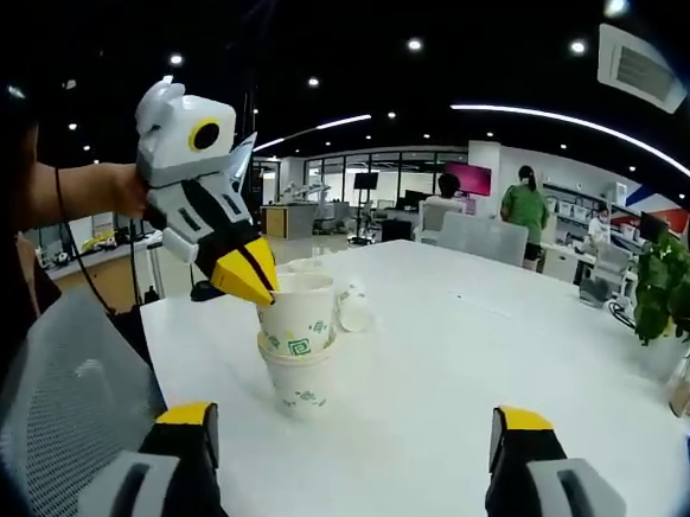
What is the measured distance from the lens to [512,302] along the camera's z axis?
534 mm

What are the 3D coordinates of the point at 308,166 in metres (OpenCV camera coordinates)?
(-0.821, -2.104, 5.384)

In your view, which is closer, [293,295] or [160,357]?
[293,295]

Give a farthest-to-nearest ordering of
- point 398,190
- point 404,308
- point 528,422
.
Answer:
point 398,190
point 404,308
point 528,422

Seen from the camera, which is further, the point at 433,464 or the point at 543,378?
the point at 543,378

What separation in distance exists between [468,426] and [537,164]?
5.38 m

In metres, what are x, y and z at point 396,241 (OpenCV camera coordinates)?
(0.268, -0.092, 1.285)

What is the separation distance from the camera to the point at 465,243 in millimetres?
1122

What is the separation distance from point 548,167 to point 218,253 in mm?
5504

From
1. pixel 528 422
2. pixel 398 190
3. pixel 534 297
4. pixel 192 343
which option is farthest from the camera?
pixel 398 190

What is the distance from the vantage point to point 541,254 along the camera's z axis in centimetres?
207.7

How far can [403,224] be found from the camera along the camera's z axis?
431.6cm

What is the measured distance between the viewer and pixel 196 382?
0.25 metres

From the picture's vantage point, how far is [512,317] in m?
0.46

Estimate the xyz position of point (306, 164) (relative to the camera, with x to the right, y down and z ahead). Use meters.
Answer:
(-0.873, -2.156, 5.355)

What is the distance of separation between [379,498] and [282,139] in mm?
5664

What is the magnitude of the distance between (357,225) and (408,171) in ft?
5.77

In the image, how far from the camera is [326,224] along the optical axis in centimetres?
529.9

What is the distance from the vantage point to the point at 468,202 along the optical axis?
2.82m

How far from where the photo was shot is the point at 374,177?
4351 millimetres

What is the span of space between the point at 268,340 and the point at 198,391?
0.488ft

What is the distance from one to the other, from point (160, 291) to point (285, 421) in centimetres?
178.7

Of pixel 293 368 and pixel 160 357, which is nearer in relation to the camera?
pixel 293 368
